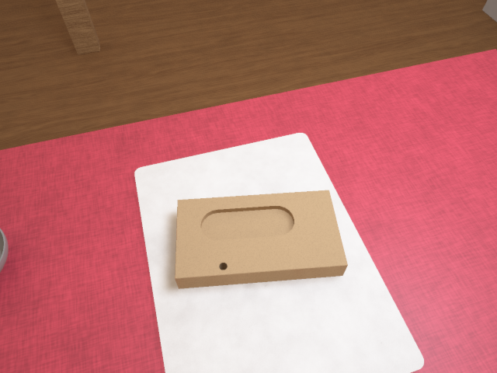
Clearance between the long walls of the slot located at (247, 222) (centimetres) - 4.3 cm
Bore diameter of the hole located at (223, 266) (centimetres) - 0.9 cm
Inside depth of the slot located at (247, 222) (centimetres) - 0.8 cm
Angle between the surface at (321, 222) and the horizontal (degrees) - 0°
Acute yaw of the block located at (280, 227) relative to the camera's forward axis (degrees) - 85°
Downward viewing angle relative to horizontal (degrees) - 54°
